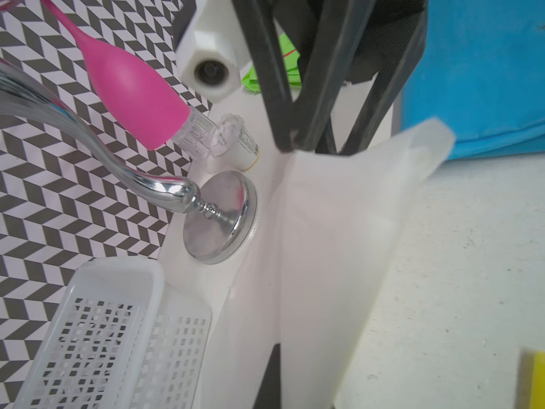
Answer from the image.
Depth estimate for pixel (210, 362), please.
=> The depth is 27.0 cm.
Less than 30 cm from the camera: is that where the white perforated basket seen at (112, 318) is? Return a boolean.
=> false
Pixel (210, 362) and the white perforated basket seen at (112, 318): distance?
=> I'd say 21.3 cm.
